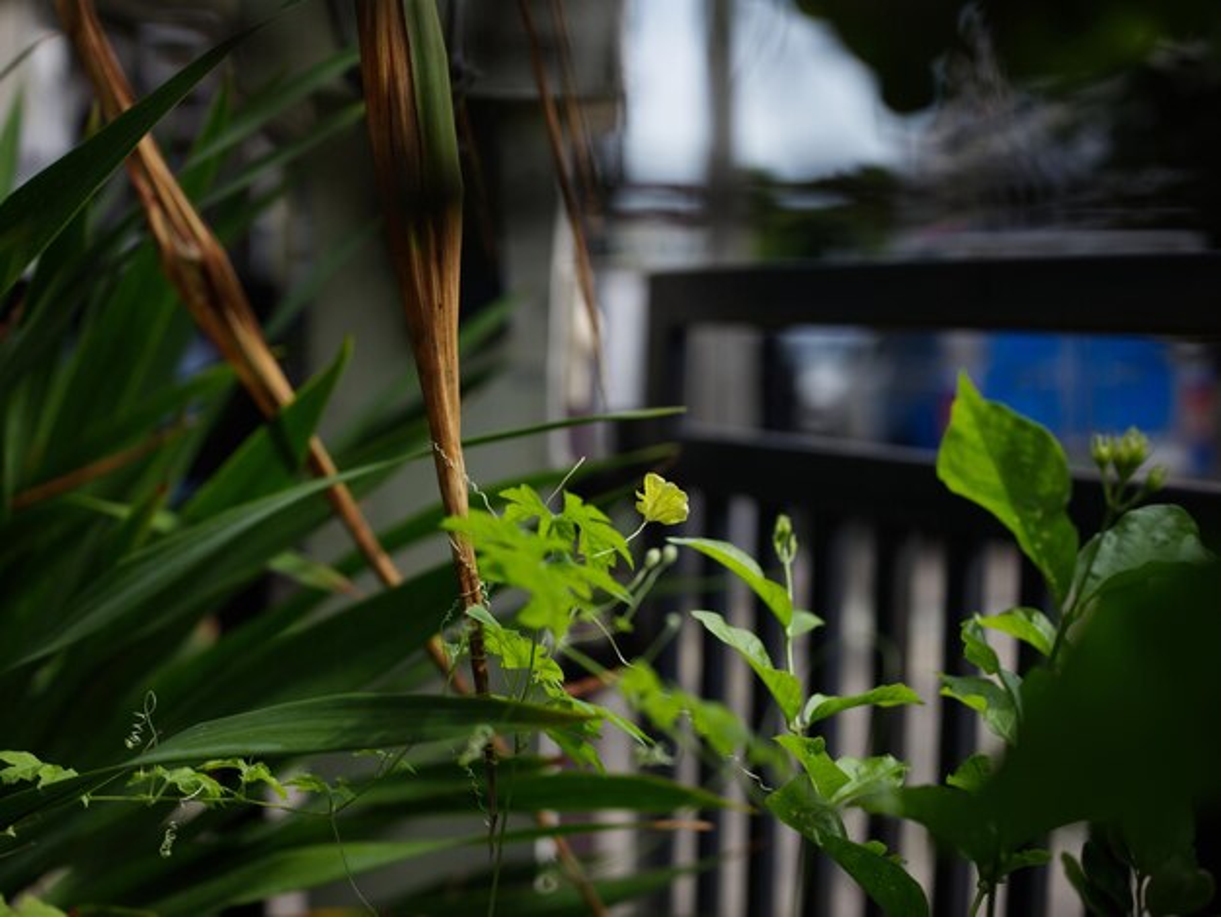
Measured in 3D, the distance from the broad green leaf at (346, 726) to the green foliage at (744, 574) is 19 centimeters.
Taking its longest dimension, the green foliage at (744, 574) measures about 6 centimeters.
From the viewpoint of this photo, the broad green leaf at (346, 726) is 79 centimeters away.
The z-distance from the camera to the green foliage at (744, 574) is 84 centimeters.
